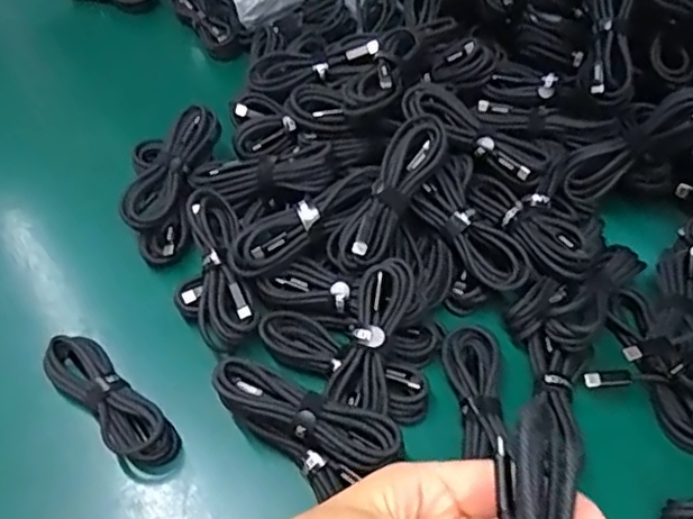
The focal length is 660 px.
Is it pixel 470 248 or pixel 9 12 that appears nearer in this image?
pixel 470 248

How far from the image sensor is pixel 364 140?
48.1 cm

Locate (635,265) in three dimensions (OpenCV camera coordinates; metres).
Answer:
(0.194, 0.004, 0.443)

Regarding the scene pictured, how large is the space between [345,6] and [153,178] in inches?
9.61

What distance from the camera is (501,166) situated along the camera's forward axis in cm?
46.2

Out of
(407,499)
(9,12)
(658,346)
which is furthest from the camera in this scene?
(9,12)

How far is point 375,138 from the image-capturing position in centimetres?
48.0

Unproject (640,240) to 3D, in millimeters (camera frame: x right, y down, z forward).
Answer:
(218, -14, 488)

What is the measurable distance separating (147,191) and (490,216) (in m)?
0.247

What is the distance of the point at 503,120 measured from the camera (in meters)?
0.504

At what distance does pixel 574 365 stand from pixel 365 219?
0.158 metres

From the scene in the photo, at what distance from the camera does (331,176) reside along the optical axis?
46.6cm

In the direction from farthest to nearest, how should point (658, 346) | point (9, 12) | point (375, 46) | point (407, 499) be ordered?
point (9, 12) → point (375, 46) → point (658, 346) → point (407, 499)

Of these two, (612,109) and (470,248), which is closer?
(470,248)

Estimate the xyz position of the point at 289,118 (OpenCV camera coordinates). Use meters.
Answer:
(-0.043, -0.106, 0.503)

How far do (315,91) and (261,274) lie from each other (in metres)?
0.144

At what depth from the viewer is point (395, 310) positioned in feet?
1.301

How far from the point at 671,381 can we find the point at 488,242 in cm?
13.8

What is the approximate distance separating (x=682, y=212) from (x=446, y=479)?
0.346m

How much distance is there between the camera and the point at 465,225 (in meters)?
0.433

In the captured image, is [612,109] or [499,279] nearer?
[499,279]

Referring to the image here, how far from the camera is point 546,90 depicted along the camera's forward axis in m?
0.500

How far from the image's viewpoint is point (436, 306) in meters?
0.447
